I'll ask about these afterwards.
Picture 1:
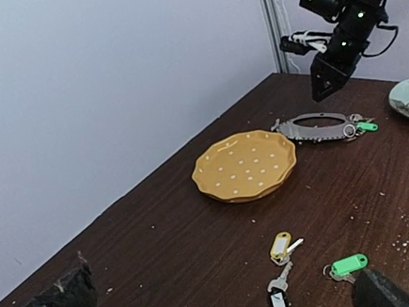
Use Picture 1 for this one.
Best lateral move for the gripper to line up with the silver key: right.
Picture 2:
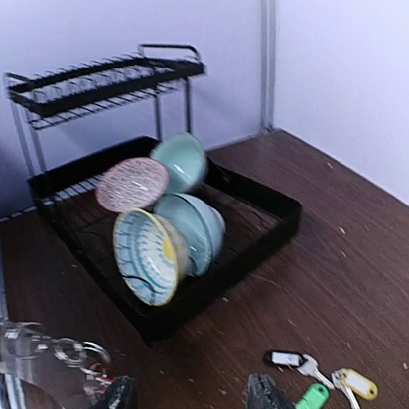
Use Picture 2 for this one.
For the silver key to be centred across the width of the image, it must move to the left.
